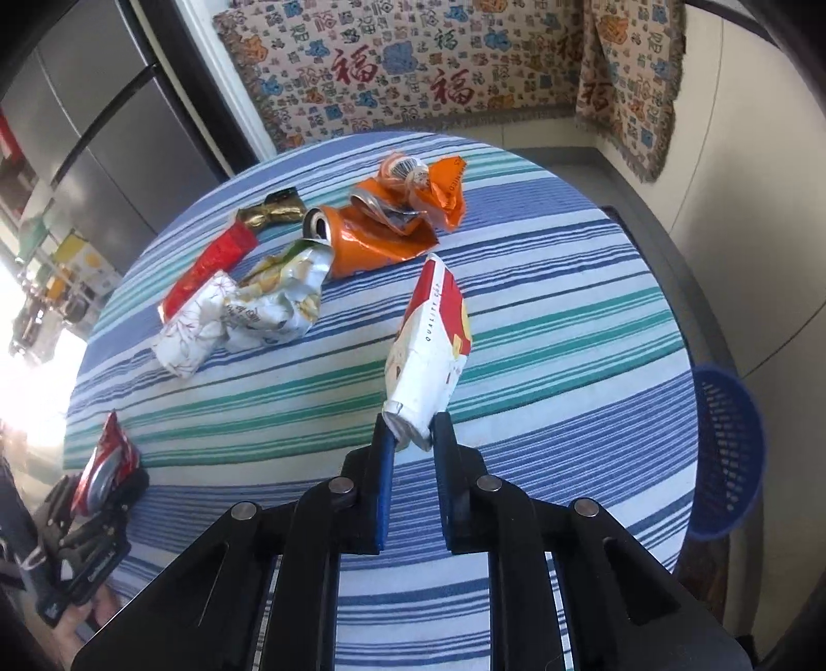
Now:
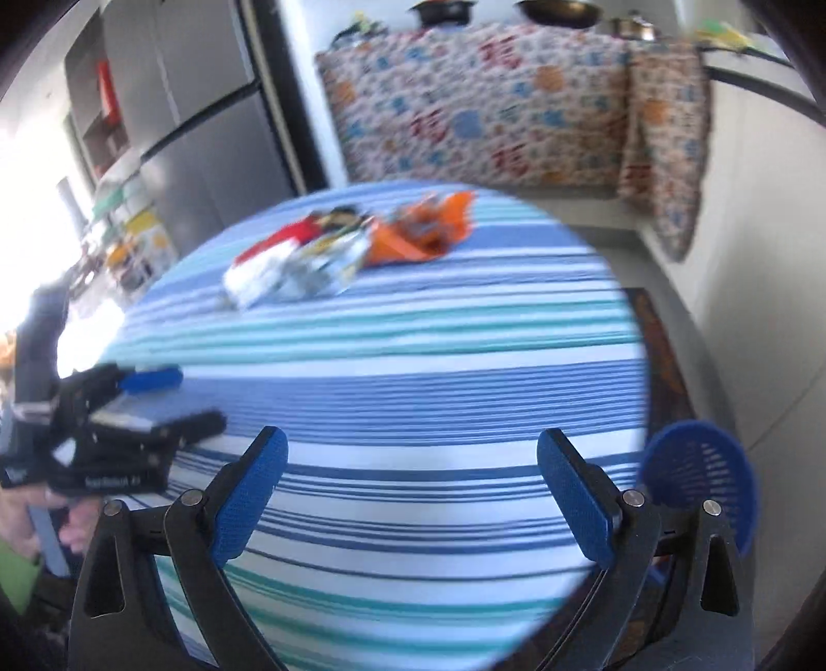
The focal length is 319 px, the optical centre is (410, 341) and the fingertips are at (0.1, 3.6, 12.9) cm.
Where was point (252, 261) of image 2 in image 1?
[181, 319]
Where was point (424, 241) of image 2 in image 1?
[404, 234]
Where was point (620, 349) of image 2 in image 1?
[678, 360]
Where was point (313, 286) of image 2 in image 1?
[271, 336]
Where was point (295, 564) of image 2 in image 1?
out of view
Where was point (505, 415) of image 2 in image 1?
[574, 487]
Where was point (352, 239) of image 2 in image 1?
[308, 258]
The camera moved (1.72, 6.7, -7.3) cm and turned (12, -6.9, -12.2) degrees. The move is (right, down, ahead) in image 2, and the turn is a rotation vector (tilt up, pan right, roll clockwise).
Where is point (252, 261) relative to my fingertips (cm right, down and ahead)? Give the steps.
Same point in image 1: (181, 319)
Lens distortion: significant, but it mostly cancels in the depth
Corrected for the turn = (181, 319) rotated by (-12, 6.9, 12.2) degrees = (238, 344)
Shift in y = 344 - 261 = 83 px
Pixels from centre = 344 - 341 = 3 px
Depth = (focal length * move down - pixels from centre * move ahead) / shift = (319 * 6.7 - 3 * (-7.3)) / 83 = (2137.3 - (-21.9)) / 83 = 2159.2 / 83 = 26.0 cm
Right of the camera: about -14.5 cm
Down from the camera: about -7.3 cm
From the fingertips = (right, down, depth) - fingertips = (-14.5, -7.3, 26.0) - (0.1, 3.6, 12.9) = (-14.6, -10.9, 13.1) cm
Would the fingertips close on that exact spot? no
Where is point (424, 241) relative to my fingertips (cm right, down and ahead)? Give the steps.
Same point in image 1: (404, 234)
Lens distortion: small
Corrected for the turn = (404, 234) rotated by (-12, 6.9, 12.2) degrees = (457, 309)
Shift in y = 309 - 241 = 68 px
Pixels from centre = 309 - 341 = -32 px
Depth = (focal length * move down - pixels from centre * move ahead) / shift = (319 * 6.7 - (-32) * (-7.3)) / 68 = (2137.3 - 233.6) / 68 = 1903.7 / 68 = 28.0 cm
Right of the camera: about 1.3 cm
Down from the camera: about -9.1 cm
From the fingertips = (right, down, depth) - fingertips = (1.3, -9.1, 28.0) - (0.1, 3.6, 12.9) = (1.2, -12.7, 15.1) cm
Would the fingertips close on that exact spot? no
